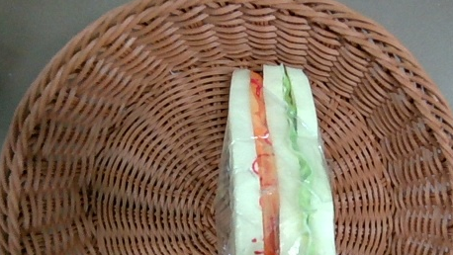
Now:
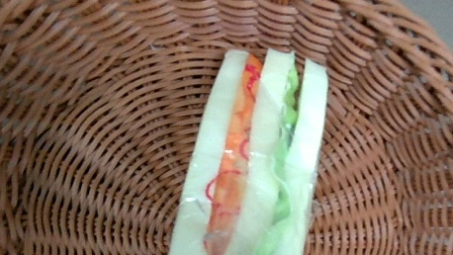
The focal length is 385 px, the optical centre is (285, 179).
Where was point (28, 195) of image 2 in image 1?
[95, 200]
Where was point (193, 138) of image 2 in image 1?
[214, 137]
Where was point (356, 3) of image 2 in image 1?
[318, 16]
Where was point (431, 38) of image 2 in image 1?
[381, 32]
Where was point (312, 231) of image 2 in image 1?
hidden
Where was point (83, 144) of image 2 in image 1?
[131, 155]
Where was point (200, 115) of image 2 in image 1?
[216, 118]
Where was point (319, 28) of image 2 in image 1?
[296, 37]
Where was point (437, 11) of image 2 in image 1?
[394, 5]
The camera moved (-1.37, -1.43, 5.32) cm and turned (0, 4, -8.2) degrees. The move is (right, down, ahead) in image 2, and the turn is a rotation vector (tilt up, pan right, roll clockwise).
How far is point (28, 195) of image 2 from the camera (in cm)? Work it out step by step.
Same point in image 1: (95, 200)
Lens distortion: small
Without the rotation = (95, 200) rotated by (0, -4, 8.2) degrees = (59, 170)
Parallax in x = 59 − 28 = 31 px
Pixels from centre = 59 − 285 = -226 px
Depth = (focal length × move right − pixels from centre × move ahead) / parallax = (385 × (-1.37) − (-226) × 5.32) / 31 = (-527.45 − (-1202.32)) / 31 = 674.87 / 31 = 21.8 cm
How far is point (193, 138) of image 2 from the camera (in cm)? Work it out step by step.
Same point in image 1: (214, 137)
Lens distortion: small
Without the rotation = (214, 137) rotated by (0, -4, 8.2) degrees = (193, 125)
Parallax in y = 125 − 138 = -13 px
Pixels from centre = 125 − 179 = -54 px
Depth = (focal length × move down − pixels from centre × move ahead) / parallax = (385 × (-1.43) − (-54) × 5.32) / (-13) = (-550.55 − (-287.28)) / (-13) = -263.27 / (-13) = 20.3 cm
